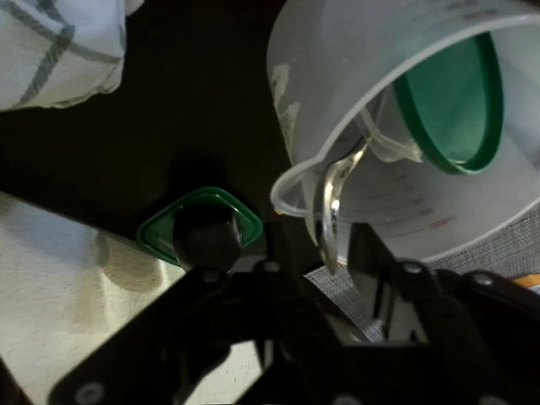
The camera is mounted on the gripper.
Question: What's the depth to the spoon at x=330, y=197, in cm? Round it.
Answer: around 17 cm

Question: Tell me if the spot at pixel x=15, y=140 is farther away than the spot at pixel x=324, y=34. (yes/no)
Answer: yes

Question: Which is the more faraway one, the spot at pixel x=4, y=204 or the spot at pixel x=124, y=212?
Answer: the spot at pixel x=124, y=212

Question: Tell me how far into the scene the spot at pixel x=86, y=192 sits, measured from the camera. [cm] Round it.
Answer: around 29 cm

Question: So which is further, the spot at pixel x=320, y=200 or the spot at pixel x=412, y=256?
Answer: the spot at pixel x=412, y=256

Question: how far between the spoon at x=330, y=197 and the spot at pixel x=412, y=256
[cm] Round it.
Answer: around 8 cm

